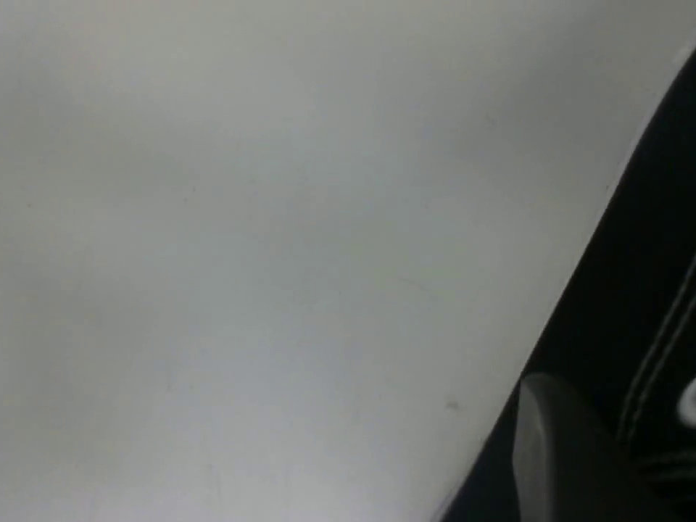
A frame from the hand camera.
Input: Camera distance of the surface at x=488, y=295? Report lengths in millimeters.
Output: 198 mm
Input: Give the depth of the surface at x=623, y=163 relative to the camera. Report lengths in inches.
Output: 7.3 in
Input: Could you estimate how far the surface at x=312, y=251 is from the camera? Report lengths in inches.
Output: 8.5 in
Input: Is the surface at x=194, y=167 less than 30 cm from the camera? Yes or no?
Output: yes
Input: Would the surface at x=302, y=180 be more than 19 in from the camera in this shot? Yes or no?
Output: no
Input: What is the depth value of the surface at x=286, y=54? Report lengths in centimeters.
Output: 22.1 cm
